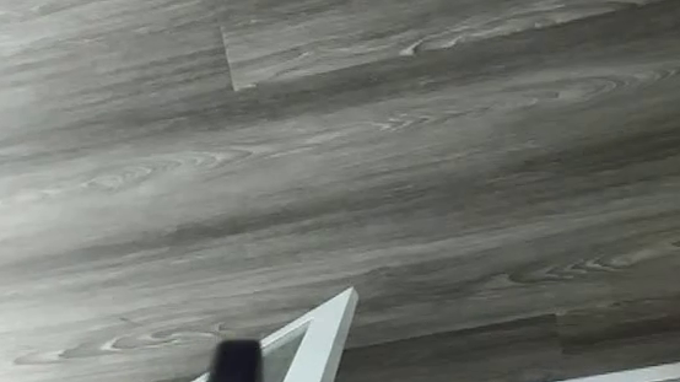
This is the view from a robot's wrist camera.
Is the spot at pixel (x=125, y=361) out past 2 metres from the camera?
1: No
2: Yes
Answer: 1: No
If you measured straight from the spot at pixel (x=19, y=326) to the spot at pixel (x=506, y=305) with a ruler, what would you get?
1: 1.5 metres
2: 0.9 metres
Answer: 2: 0.9 metres
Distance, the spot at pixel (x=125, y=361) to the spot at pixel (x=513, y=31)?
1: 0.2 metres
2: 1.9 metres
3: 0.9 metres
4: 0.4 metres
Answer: 3: 0.9 metres
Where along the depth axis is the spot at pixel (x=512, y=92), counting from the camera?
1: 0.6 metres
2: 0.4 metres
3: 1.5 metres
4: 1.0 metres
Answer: 3: 1.5 metres
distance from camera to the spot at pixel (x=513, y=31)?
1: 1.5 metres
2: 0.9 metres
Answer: 1: 1.5 metres
